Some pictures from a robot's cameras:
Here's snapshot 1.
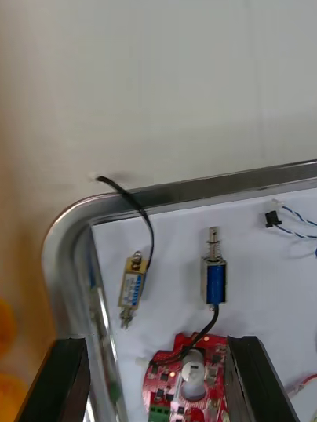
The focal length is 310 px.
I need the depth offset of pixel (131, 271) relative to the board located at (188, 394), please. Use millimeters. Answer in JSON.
{"estimate_mm": -38}
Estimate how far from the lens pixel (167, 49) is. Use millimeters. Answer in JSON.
{"estimate_mm": 191}
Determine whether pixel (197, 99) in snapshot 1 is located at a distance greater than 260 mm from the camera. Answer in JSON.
{"estimate": false}
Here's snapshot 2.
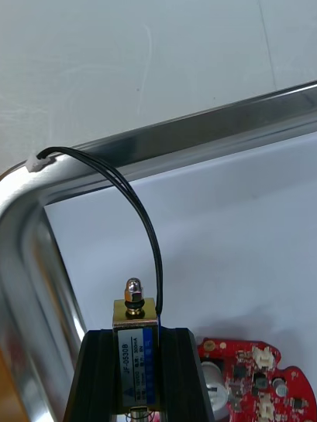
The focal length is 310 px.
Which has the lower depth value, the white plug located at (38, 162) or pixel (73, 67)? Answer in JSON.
{"estimate": "white plug located at (38, 162)"}
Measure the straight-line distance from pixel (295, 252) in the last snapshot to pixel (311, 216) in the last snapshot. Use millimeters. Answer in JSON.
{"estimate_mm": 20}
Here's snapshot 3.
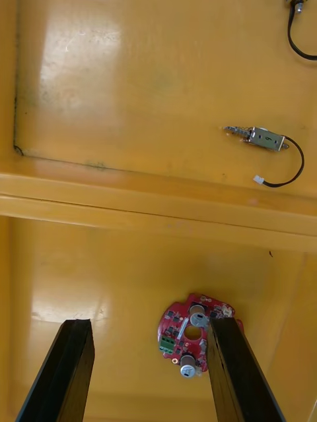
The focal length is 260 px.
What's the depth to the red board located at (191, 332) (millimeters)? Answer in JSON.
{"estimate_mm": 283}
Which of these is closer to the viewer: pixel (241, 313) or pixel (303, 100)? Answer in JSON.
{"estimate": "pixel (303, 100)"}
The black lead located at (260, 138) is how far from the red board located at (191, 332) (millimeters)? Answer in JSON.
{"estimate_mm": 214}
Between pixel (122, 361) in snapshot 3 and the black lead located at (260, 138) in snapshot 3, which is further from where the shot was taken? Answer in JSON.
{"estimate": "pixel (122, 361) in snapshot 3"}
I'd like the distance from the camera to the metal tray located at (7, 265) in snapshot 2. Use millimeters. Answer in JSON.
{"estimate_mm": 122}
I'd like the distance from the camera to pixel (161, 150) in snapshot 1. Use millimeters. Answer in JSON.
{"estimate_mm": 202}
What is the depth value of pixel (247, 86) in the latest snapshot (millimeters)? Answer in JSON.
{"estimate_mm": 227}
